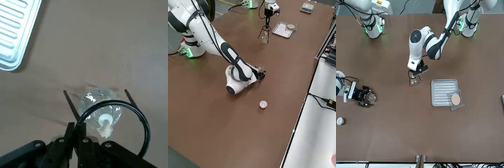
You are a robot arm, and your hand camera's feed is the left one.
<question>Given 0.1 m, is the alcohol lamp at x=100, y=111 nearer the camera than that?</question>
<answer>no</answer>
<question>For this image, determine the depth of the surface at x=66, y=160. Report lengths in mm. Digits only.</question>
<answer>108</answer>
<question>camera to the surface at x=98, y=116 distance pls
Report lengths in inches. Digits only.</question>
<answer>7.6</answer>
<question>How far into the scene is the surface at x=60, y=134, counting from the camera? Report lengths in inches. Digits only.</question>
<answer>11.4</answer>
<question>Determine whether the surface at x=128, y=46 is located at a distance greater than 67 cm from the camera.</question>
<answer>no</answer>
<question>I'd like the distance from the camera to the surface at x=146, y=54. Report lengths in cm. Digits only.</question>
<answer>27.3</answer>
